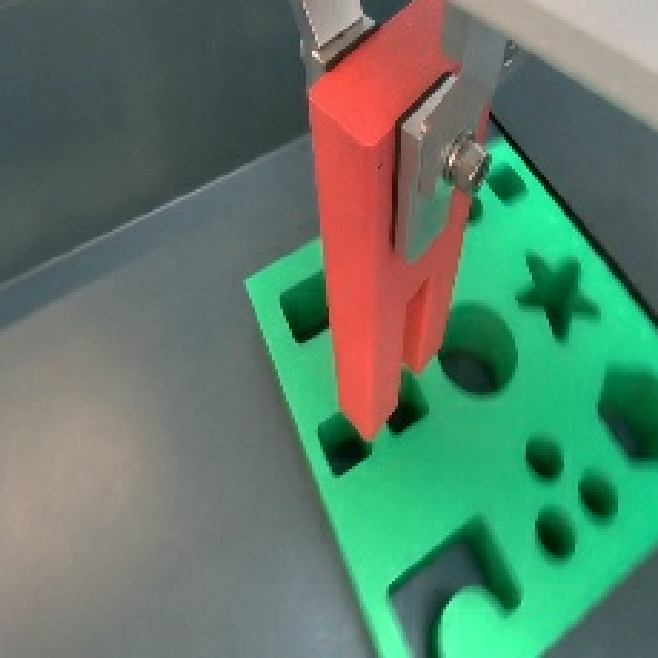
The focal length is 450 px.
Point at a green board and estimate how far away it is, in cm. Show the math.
Pixel: (556, 439)
Endpoints: (324, 504), (650, 324)
Size in pixels = √((650 − 324)² + (504 − 324)²) = 372 px
Actual size ≈ 22.8 cm
Distance = focal length × actual size ÷ size in pixels = 450 × 22.8 ÷ 372 = 27.6 cm
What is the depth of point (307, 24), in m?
0.116
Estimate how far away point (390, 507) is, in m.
0.244
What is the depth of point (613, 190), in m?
0.371
